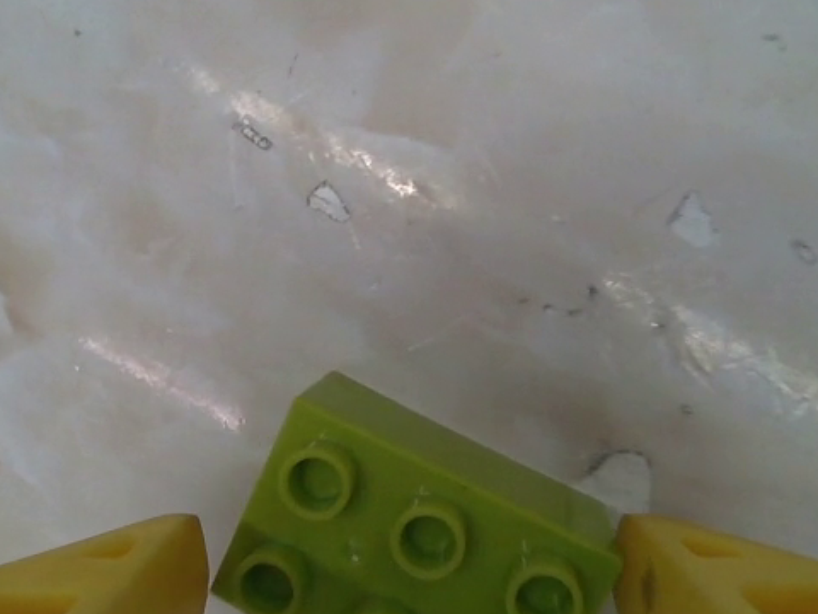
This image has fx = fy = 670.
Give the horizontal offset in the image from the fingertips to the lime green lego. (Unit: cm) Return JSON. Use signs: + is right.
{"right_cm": 0.1}

